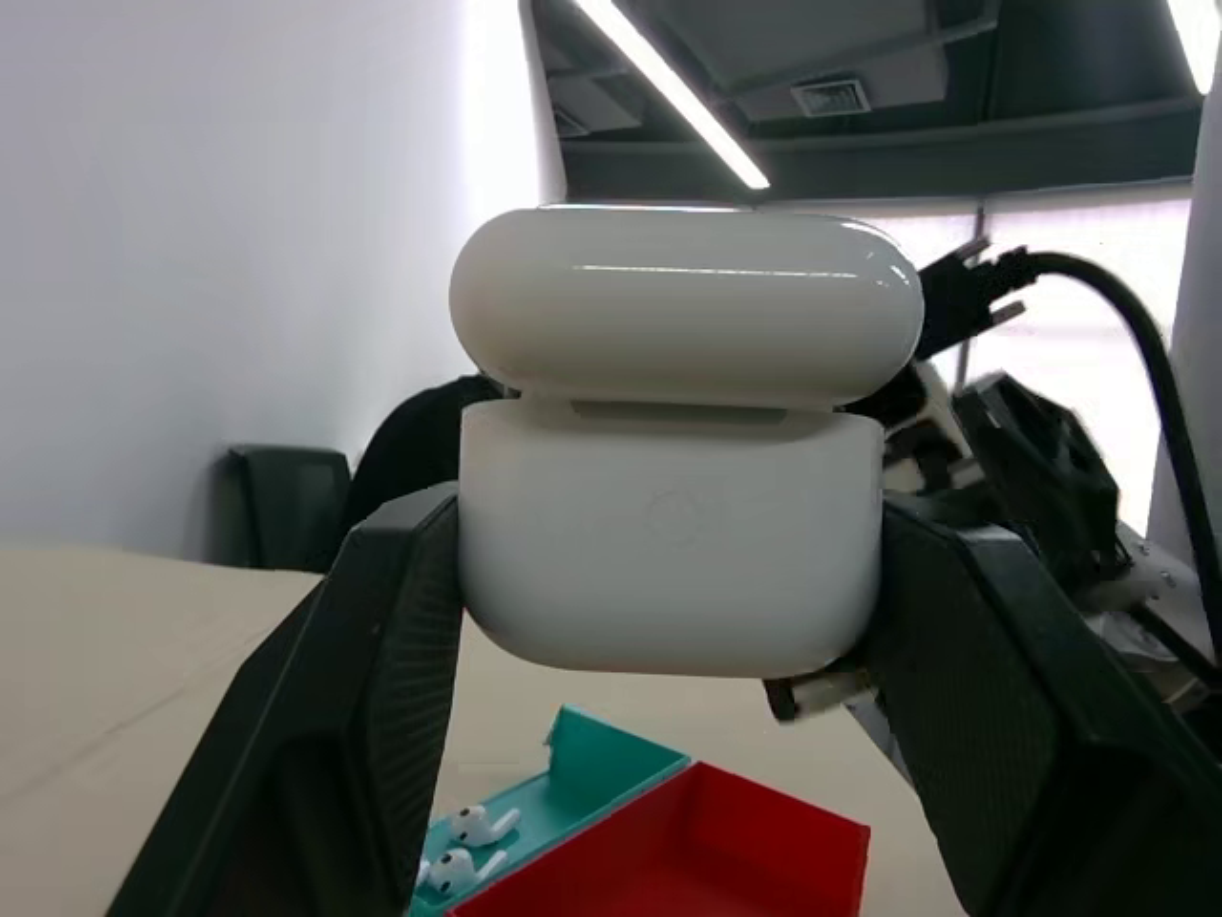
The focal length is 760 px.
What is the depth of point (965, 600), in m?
0.072
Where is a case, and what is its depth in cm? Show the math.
Position in the image: (669, 505)
Endpoints: (669, 675), (690, 209)
Size in the image = sqrt((690 - 669)^2 + (675 - 209)^2) = 466 px
Actual size: about 5.2 cm
Depth = focal length * actual size / size in the image = 760 * 5.2 / 466 = 8.5 cm
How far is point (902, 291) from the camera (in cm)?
7.6
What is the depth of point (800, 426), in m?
0.087
